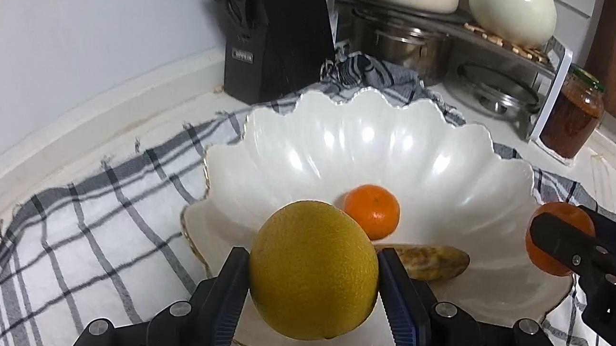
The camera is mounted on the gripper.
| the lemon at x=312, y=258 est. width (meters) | 0.05 |
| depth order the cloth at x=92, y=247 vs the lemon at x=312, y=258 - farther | cloth |
